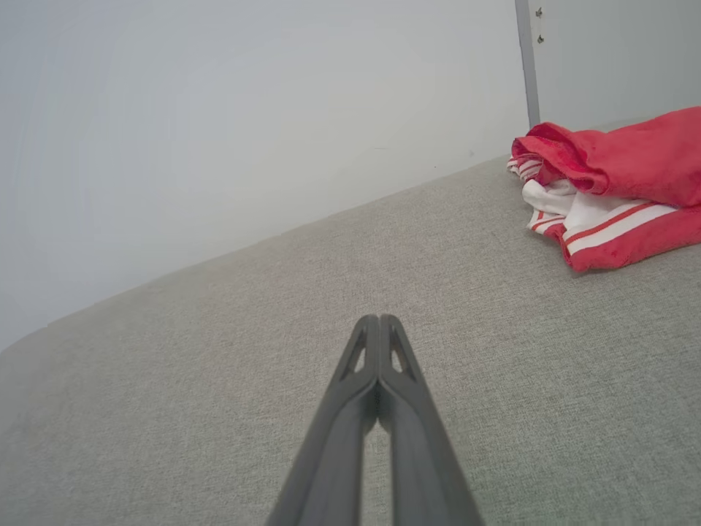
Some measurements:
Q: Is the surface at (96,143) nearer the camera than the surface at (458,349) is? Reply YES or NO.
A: NO
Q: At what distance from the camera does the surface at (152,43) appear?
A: 51.2 cm
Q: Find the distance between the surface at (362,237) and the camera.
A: 36.7 cm
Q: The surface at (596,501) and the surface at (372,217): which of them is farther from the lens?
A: the surface at (372,217)
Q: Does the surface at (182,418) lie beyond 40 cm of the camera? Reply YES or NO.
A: NO
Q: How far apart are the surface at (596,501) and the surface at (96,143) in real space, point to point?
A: 74.8 cm
